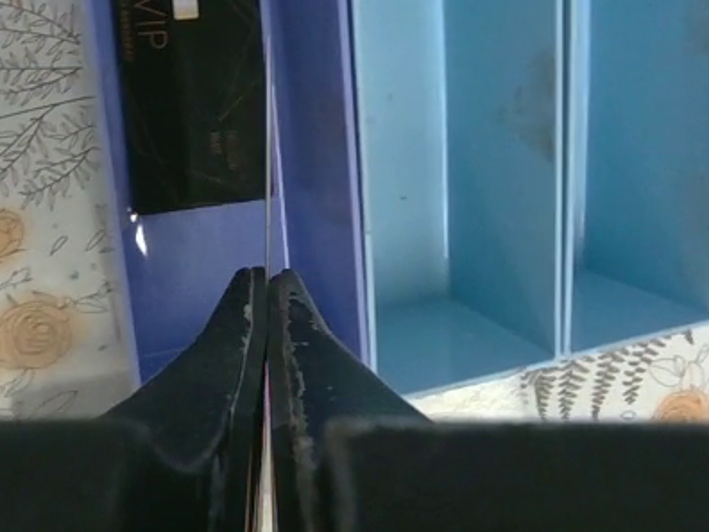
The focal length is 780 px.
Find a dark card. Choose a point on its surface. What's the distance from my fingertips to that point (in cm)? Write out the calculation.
Where the fingertips would meet: pixel (268, 287), depth: about 14.9 cm
Dark card: pixel (188, 31), depth: about 27.7 cm
Forward = object depth - fingertip depth = 27.7 - 14.9 = 12.8 cm
Right of the fingertips: about -2.9 cm
Down from the fingertips: about -7.5 cm
Straight-line distance = sqrt(forward^2 + right^2 + down^2) = sqrt(12.8^2 + (-2.9)^2 + (-7.5)^2) = 15.1 cm
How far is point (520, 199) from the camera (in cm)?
27.8
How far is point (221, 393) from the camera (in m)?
0.086
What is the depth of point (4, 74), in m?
0.265
